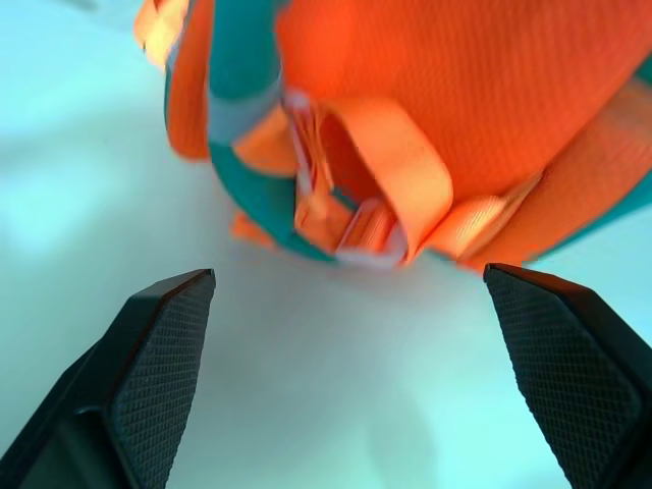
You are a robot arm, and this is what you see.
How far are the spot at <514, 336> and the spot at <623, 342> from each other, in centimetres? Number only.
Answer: 2.8
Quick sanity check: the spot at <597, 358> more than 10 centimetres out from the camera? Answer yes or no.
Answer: no
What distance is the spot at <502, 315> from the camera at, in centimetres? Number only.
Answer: 9.6
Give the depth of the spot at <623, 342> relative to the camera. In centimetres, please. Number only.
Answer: 6.3
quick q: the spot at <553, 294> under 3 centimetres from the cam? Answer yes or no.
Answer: no
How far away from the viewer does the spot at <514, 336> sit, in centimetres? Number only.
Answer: 9.0
